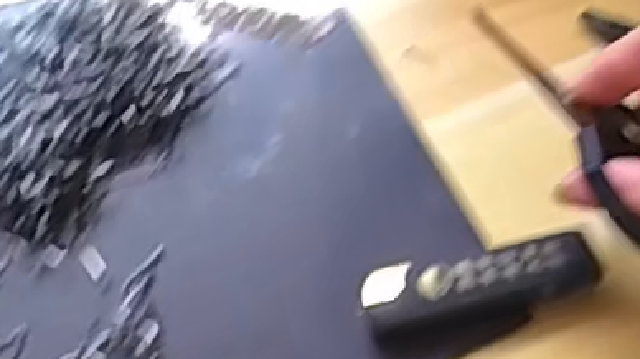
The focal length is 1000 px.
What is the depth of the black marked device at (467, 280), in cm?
32.2
